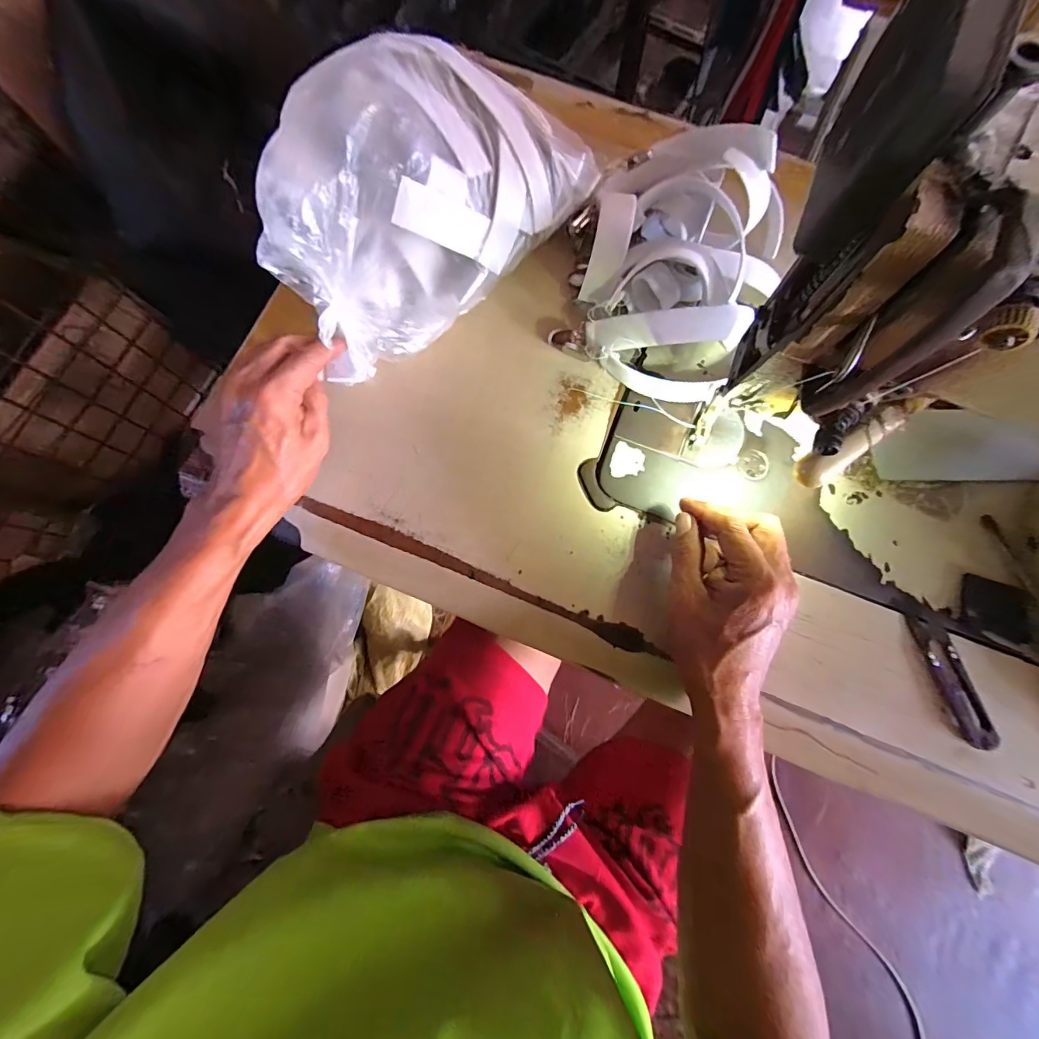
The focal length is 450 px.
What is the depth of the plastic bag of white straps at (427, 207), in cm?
31.1
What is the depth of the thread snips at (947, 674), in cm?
31.5
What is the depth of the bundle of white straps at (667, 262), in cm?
35.2
